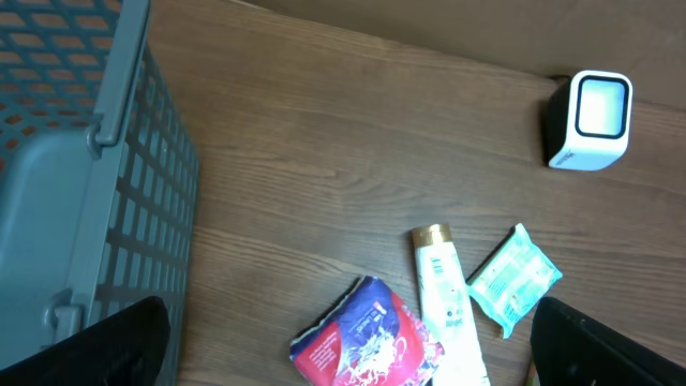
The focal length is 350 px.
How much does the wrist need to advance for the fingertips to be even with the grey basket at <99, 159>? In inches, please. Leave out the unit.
5

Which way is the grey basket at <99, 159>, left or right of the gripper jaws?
left

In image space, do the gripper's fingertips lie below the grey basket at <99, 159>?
yes

